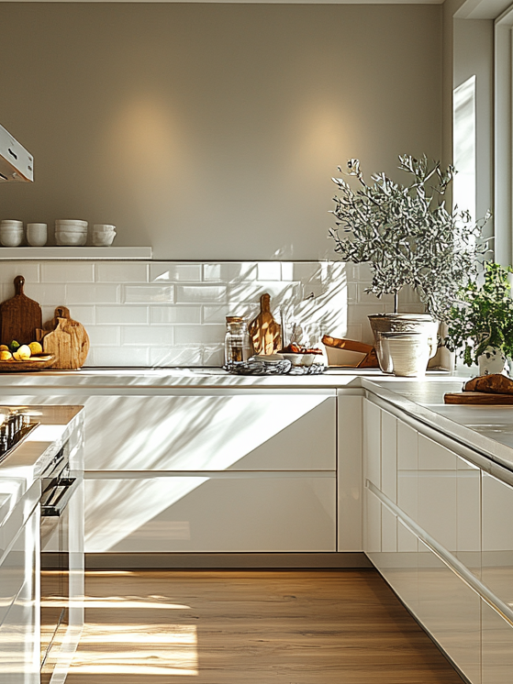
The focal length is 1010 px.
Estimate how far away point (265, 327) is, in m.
5.180
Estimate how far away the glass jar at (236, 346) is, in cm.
489.8
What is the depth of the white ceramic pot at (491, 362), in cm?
394.1
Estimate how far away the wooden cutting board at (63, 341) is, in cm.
503.9
